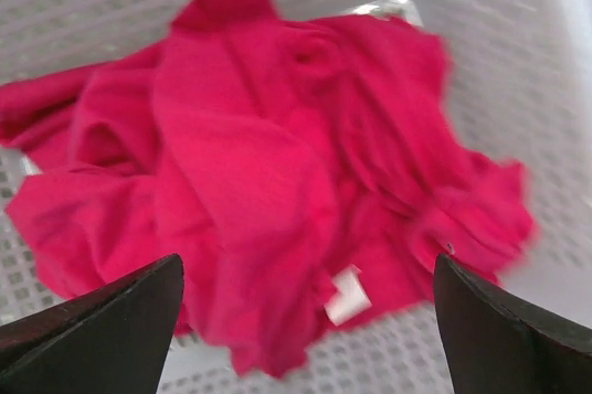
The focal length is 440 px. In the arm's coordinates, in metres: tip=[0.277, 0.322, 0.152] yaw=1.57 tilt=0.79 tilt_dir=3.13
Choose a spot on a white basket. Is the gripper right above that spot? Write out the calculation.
White basket: pixel (539, 98)
Spot straight below the gripper: (310, 235)
Gap right in the image: about 0.107 m
Gap up in the image: about 0.067 m
Image right, in the arm's axes = (cos(yaw), sin(yaw)) = (cos(1.57), sin(1.57)) = (0.001, 1.000)
Image up, in the arm's axes = (-sin(yaw), cos(yaw)) = (-1.000, 0.001)
Move = gap right * image right + gap up * image up = 0.107 * (0.001, 1.000) + 0.067 * (-1.000, 0.001) = (-0.067, 0.107) m
New position = tip + move = (0.277, 0.322) + (-0.067, 0.107) = (0.210, 0.429) m
Length of the move = sqrt((-0.067)^2 + 0.107^2) = 0.126 m
Lined up (within 0.02 m)? 0.126 >= 0.02, so no
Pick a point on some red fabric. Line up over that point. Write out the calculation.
Red fabric: pixel (276, 151)
Spot straight below the gripper: (310, 235)
Gap right in the image: about -0.018 m
Gap up in the image: about 0.044 m
Image right, in the arm's axes = (cos(yaw), sin(yaw)) = (cos(1.57), sin(1.57)) = (0.001, 1.000)
Image up, in the arm's axes = (-sin(yaw), cos(yaw)) = (-1.000, 0.001)
Move = gap right * image right + gap up * image up = -0.018 * (0.001, 1.000) + 0.044 * (-1.000, 0.001) = (-0.044, -0.018) m
New position = tip + move = (0.277, 0.322) + (-0.044, -0.018) = (0.233, 0.304) m
Length of the move = sqrt((-0.044)^2 + (-0.018)^2) = 0.048 m
Lined up before the move (within 0.02 m)? 0.048 >= 0.02, so no
